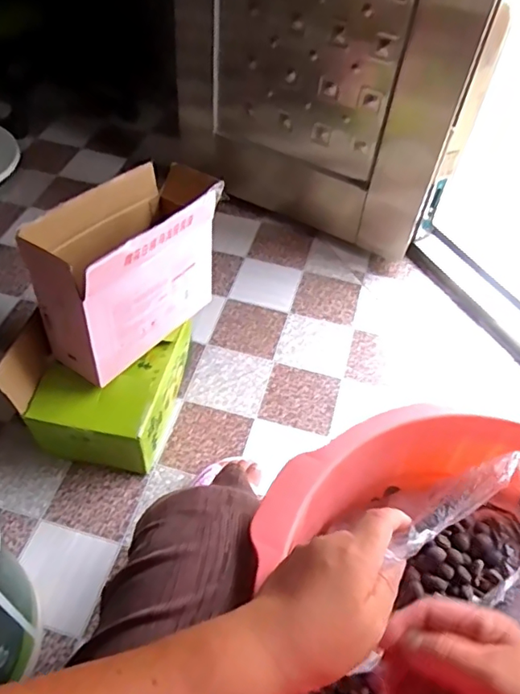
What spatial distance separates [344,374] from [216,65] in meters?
0.704

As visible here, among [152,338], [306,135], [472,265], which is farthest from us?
[472,265]

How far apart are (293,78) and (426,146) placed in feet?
0.986

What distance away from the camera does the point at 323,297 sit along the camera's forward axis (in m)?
1.210

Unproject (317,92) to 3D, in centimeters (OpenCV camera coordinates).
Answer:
(11.4, -50.2, 108.9)

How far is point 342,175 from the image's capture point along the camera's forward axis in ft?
3.849

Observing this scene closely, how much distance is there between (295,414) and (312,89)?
641 mm

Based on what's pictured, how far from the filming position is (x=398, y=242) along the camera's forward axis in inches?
47.48

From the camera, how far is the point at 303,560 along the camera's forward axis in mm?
353

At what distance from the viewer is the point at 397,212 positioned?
115.7cm

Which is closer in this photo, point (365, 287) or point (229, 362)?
point (229, 362)

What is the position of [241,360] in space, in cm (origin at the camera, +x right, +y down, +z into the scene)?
(-3.8, 2.6, 109.4)

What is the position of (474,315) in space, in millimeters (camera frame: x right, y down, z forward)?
(467, -69, 1201)

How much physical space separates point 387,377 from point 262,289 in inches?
13.14

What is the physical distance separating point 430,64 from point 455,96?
6.8 centimetres

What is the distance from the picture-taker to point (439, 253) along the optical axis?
1294mm

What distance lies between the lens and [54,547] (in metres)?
0.831

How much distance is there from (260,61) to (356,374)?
659 millimetres

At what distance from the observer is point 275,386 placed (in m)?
1.058

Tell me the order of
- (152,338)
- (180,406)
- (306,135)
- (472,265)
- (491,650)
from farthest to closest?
1. (472,265)
2. (306,135)
3. (180,406)
4. (152,338)
5. (491,650)

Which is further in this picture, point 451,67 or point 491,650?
point 451,67

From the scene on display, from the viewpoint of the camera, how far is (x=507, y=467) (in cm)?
40.1

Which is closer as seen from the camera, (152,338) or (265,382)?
(152,338)
